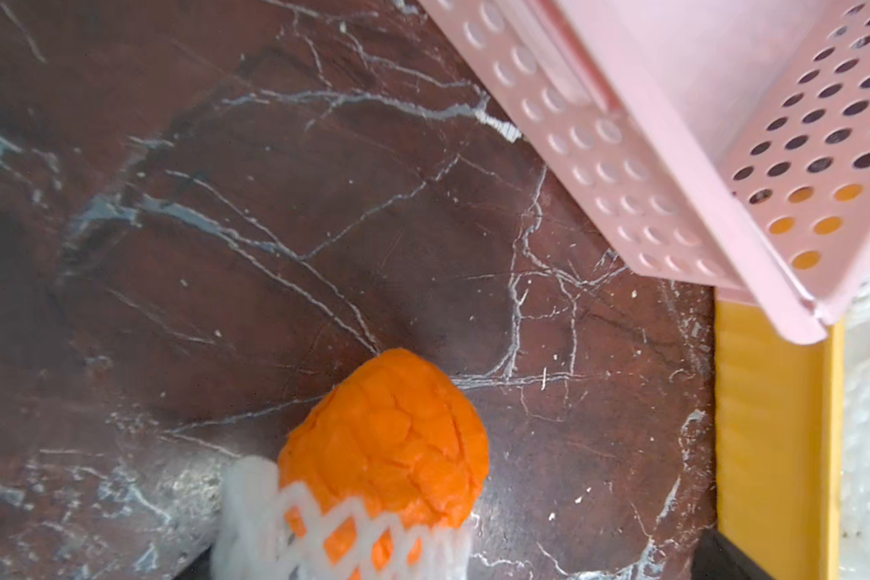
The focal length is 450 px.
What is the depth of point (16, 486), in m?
0.132
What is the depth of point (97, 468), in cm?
14.0
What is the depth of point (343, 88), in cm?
15.7
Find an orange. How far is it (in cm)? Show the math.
Position in the image: (383, 436)
Endpoints: (363, 503), (439, 370)
Size in pixels = √((439 - 363)² + (503 - 370)²) = 153 px
Real size ≈ 4.1 cm
Depth = focal length · real size / size in pixels = 450 · 4.1 / 153 = 12.1 cm
